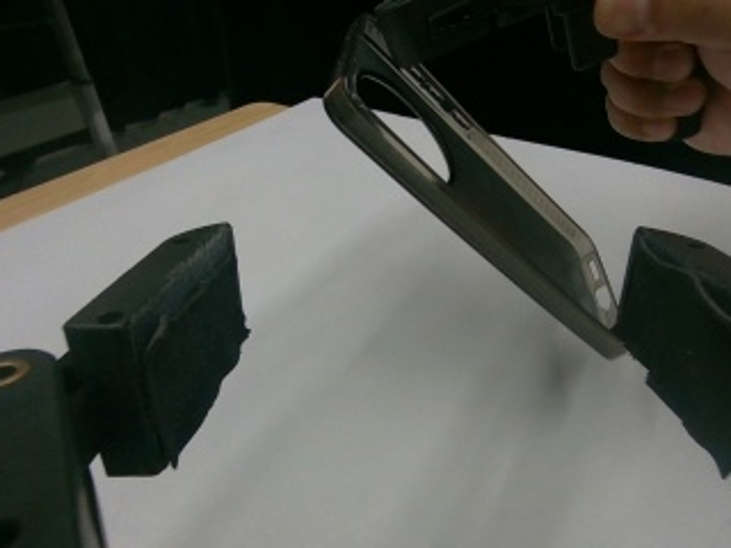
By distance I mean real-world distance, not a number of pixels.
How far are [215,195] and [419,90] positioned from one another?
10.21 inches

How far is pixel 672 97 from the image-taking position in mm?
192

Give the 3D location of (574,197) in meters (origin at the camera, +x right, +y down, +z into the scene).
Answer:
(0.177, -0.065, 0.407)

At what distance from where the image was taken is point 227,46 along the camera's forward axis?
137.5 cm

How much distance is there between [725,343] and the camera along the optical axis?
0.233 feet

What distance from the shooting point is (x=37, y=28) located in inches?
61.66

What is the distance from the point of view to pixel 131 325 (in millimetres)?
68

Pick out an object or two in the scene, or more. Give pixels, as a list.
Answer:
- case [485,195]

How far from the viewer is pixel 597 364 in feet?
0.844

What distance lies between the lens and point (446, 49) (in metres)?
0.187

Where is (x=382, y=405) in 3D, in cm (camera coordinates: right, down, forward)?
(0.9, 6.4, 24.0)

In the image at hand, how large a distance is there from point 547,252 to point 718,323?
0.544ft

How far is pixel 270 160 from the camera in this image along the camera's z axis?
47.1cm

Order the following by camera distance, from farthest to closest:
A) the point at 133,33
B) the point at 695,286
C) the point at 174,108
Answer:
the point at 174,108, the point at 133,33, the point at 695,286

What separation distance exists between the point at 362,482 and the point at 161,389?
0.155m

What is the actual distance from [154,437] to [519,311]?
0.825 feet

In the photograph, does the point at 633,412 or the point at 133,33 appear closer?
the point at 633,412

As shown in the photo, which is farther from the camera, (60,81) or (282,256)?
(60,81)
